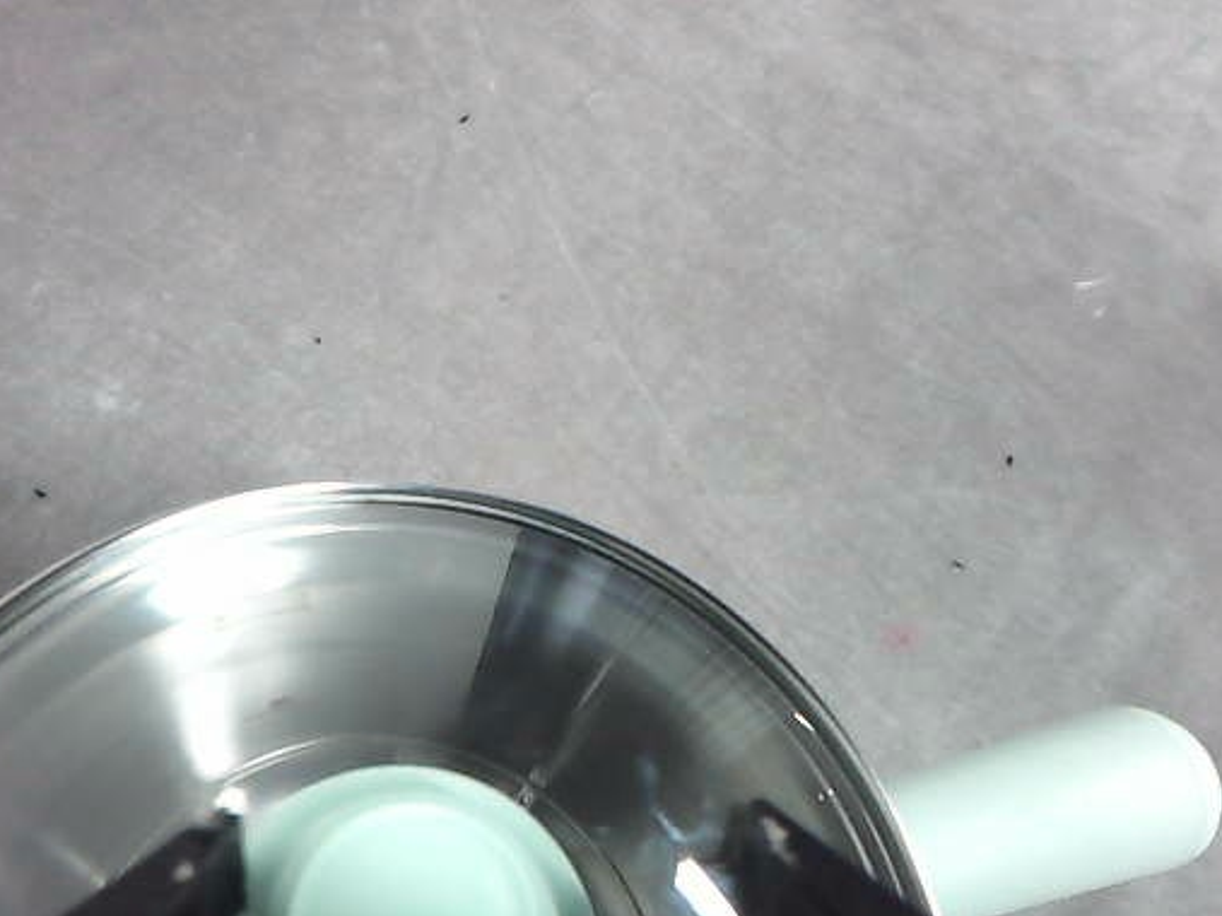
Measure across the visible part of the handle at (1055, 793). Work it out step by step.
Actual span ≈ 3.1 cm
Opposite edges: (1037, 731), (1084, 893)
Span in the image = √((1084 − 1037)² + (893 − 731)²) = 169 px
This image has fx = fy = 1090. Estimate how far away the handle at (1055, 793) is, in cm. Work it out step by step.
Depth = focal length × actual span ÷ span in the image = 1090 × 3.1 ÷ 169 = 20.0 cm
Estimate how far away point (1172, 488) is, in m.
0.395
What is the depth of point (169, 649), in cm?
17.6
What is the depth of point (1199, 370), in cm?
42.4
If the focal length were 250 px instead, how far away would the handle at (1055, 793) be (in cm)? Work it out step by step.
Depth = focal length × actual span ÷ span in the image = 250 × 3.1 ÷ 169 = 4.6 cm
